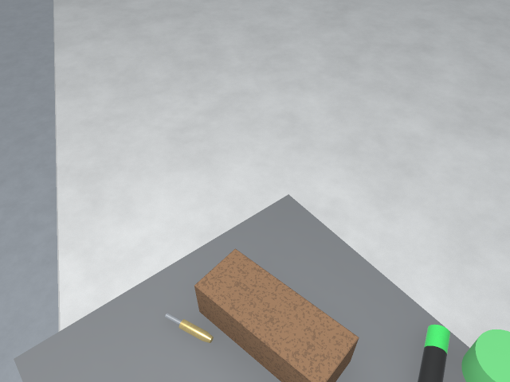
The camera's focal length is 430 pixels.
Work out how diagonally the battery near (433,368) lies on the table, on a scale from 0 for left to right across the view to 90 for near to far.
65°
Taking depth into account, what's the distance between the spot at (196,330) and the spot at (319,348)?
11.3 centimeters
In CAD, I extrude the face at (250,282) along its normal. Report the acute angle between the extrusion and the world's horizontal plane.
90°
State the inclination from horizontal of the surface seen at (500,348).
0°
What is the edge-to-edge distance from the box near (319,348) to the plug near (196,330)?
1.0 centimeters
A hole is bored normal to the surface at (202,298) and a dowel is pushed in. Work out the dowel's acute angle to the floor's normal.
89°
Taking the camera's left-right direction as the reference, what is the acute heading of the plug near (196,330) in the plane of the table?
29°
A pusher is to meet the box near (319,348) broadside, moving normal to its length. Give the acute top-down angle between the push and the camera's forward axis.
41°
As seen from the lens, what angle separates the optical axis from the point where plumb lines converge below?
44°
